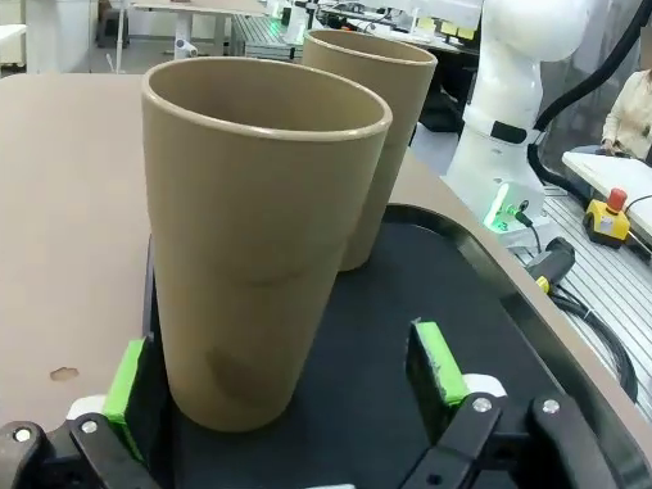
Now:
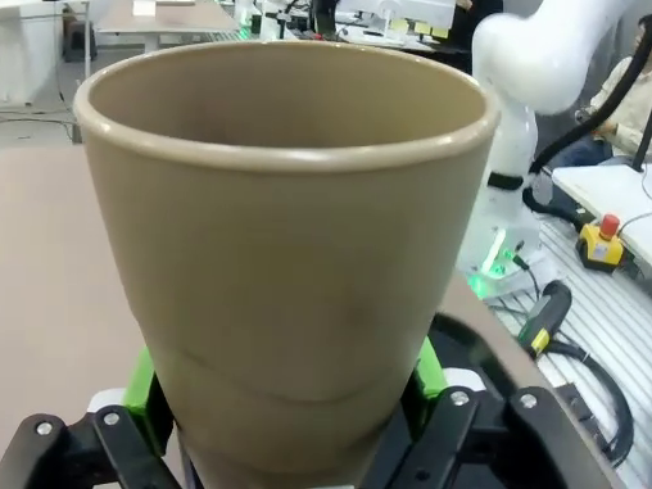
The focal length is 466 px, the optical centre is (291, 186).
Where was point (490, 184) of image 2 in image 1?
[493, 135]
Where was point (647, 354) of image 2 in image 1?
[650, 323]
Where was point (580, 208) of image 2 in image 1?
[589, 187]
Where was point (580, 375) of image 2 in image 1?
[581, 330]
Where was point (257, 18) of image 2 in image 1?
[287, 11]
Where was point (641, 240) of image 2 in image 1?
[646, 217]
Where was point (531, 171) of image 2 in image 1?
[536, 127]
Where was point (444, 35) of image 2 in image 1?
[470, 36]
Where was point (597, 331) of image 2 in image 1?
[599, 294]
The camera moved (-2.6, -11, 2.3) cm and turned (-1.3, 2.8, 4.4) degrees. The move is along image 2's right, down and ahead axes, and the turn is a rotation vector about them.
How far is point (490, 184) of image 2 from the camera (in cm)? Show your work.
Match in image 1: (493, 135)
Lens distortion: too large to triangulate
Depth ≈ 64.6 cm
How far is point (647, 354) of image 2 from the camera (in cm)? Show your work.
Match in image 1: (650, 323)
Lens distortion: too large to triangulate
Depth ≈ 54.9 cm
